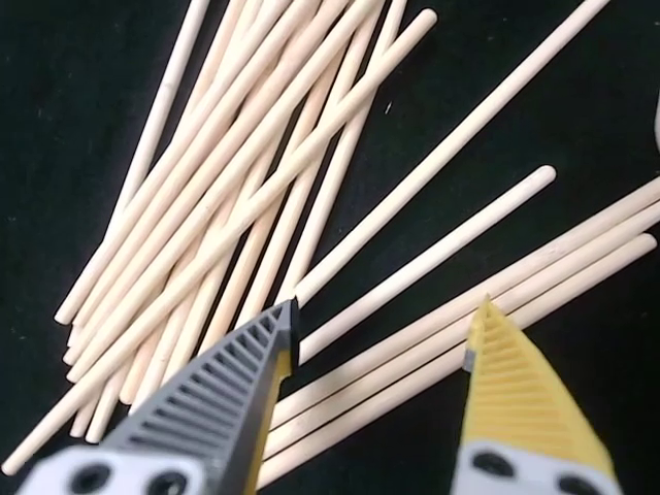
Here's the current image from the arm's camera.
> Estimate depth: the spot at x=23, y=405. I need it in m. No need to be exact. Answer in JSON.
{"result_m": 0.16}
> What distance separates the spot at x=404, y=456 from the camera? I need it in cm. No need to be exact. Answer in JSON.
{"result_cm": 14}
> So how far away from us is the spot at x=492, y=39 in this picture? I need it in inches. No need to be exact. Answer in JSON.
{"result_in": 6}
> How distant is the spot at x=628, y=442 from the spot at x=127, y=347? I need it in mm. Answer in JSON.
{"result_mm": 151}
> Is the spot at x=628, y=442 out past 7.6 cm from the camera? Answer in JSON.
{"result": true}
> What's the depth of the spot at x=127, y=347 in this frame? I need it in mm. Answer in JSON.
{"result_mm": 150}
